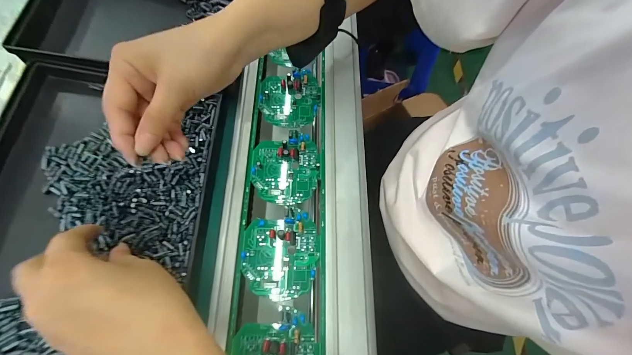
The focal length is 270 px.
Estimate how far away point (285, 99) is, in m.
0.366
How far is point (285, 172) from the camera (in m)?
0.331
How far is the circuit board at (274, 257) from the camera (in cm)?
29.7
